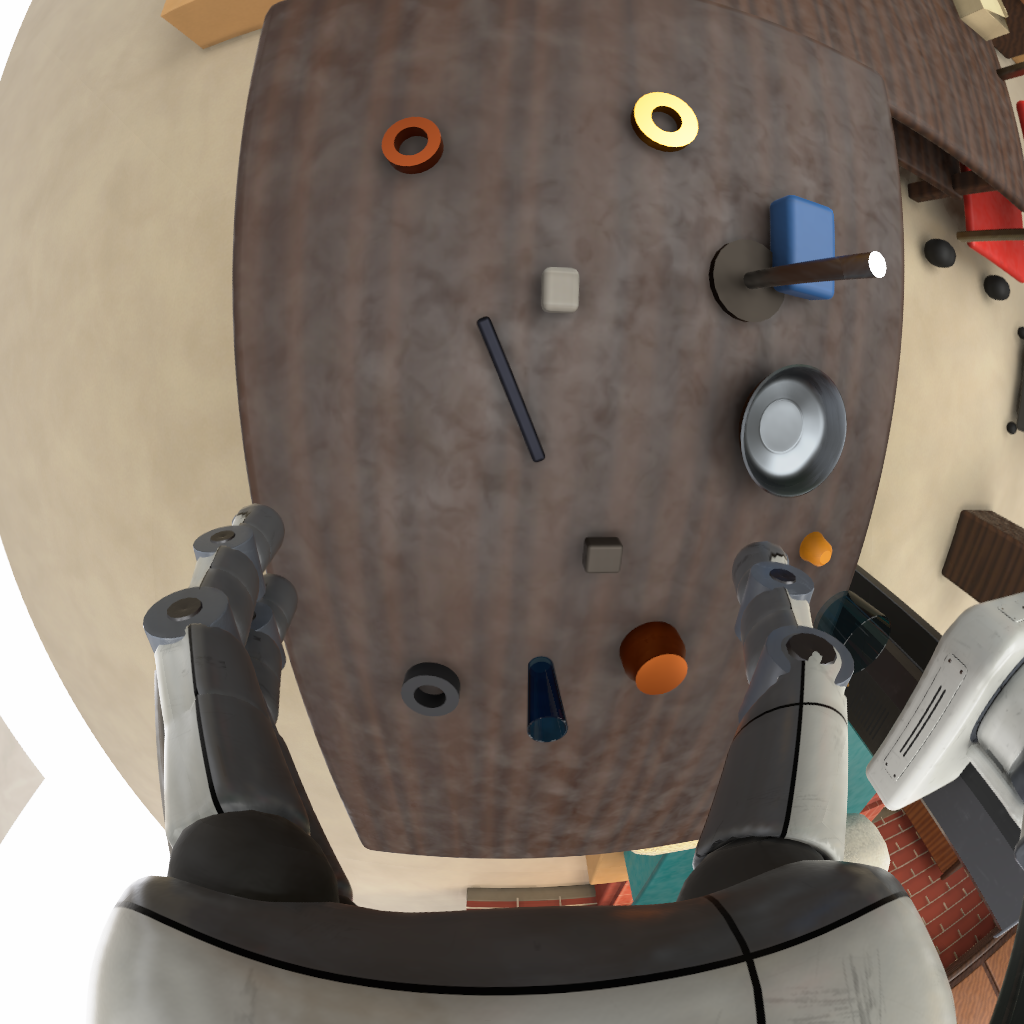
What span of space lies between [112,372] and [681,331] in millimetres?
1659

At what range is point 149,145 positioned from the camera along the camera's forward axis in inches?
31.05

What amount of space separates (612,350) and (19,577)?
282.5 centimetres

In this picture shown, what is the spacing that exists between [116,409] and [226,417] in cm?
49.6

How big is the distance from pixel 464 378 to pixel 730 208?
11.26 inches

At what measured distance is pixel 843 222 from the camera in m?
0.306

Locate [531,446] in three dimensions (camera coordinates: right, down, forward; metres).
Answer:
(0.016, -0.055, 0.379)

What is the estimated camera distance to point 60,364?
1026mm

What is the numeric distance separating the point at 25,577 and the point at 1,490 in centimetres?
46.3

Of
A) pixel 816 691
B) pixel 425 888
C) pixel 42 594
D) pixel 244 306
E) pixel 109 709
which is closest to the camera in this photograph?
pixel 816 691

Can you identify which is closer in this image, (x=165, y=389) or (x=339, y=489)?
(x=339, y=489)

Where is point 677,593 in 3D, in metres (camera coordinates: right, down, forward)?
(0.171, 0.084, 0.449)

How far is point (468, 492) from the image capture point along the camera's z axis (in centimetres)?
40.5

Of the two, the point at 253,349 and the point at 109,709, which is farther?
the point at 109,709

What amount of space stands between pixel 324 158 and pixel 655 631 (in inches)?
21.61

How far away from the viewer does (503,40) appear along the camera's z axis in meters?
0.250

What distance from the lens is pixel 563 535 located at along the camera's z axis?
422mm

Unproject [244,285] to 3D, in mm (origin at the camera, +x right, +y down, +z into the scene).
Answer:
(-239, -203, 327)

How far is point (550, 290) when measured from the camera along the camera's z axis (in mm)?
319

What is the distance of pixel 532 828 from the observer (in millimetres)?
611

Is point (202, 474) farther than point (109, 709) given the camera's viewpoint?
No

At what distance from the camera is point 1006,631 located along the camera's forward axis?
27.3cm

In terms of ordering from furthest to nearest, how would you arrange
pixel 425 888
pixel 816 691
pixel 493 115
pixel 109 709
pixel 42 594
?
pixel 425 888 → pixel 109 709 → pixel 42 594 → pixel 493 115 → pixel 816 691
